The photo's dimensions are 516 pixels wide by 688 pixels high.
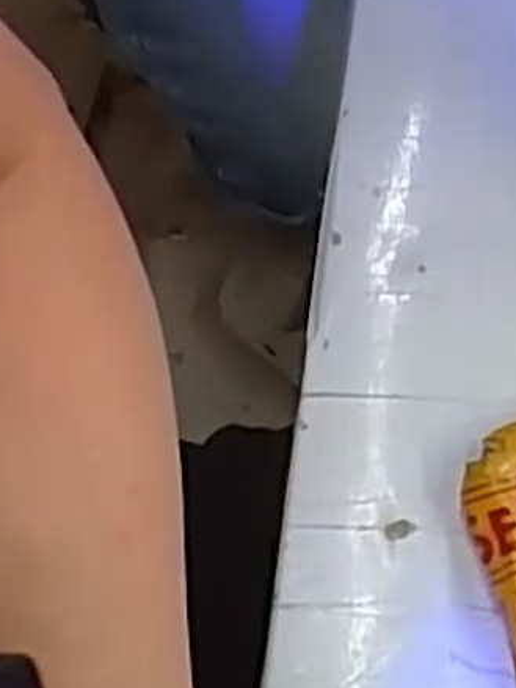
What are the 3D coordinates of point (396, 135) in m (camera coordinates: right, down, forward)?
(0.053, -0.081, 0.453)

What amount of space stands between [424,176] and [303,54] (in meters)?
0.256

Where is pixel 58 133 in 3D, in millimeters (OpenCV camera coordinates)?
(-50, -52, 297)

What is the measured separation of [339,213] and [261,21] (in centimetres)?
26.8

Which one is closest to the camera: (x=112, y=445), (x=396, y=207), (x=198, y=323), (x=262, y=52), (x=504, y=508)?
(x=112, y=445)

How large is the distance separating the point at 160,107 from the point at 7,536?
2.792 ft

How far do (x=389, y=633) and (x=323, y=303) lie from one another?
0.380 feet

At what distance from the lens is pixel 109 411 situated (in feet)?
0.906

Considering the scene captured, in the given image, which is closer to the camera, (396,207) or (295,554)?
(295,554)

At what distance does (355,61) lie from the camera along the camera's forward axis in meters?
0.470

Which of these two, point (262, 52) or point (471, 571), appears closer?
point (471, 571)

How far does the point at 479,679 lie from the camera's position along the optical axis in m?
0.383

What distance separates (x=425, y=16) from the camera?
1.555 feet

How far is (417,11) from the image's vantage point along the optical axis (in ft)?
1.554

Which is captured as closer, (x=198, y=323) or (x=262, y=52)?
(x=262, y=52)

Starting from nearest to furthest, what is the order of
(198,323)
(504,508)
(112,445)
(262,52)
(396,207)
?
1. (112,445)
2. (504,508)
3. (396,207)
4. (262,52)
5. (198,323)

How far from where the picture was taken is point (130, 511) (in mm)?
279

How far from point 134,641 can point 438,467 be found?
0.515ft

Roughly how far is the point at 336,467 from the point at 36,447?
153 millimetres

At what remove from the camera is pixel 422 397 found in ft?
1.371

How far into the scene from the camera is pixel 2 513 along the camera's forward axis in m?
0.282

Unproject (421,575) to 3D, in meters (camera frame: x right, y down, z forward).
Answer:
(0.053, 0.074, 0.395)

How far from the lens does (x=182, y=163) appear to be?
1.198 m
